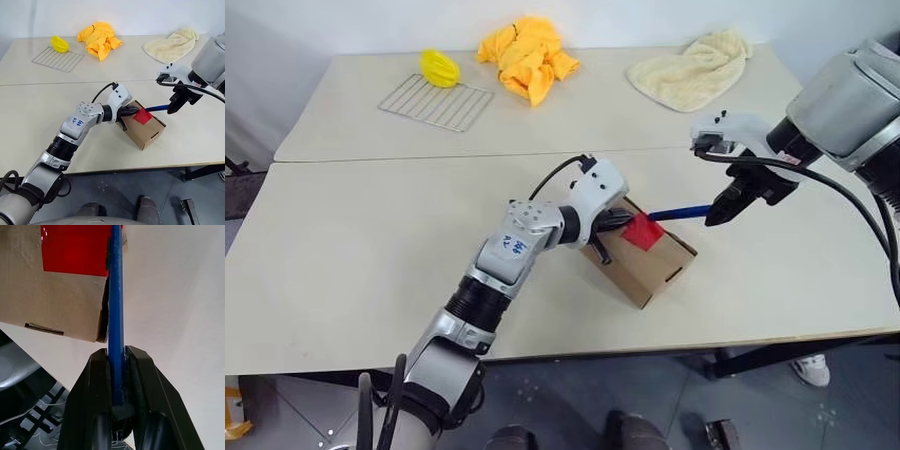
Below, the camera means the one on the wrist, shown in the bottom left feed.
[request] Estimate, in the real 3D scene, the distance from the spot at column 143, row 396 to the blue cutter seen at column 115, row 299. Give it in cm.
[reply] Estimated: 4.7 cm.
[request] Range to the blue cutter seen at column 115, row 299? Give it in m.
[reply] The blue cutter seen at column 115, row 299 sits about 0.088 m away.
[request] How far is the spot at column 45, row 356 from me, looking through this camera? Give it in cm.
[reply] Its depth is about 22.7 cm.
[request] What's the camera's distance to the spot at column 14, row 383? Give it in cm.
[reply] Its depth is about 40.1 cm.
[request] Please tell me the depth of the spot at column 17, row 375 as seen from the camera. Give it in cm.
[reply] Around 39.7 cm.
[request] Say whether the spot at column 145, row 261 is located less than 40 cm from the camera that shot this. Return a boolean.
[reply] true
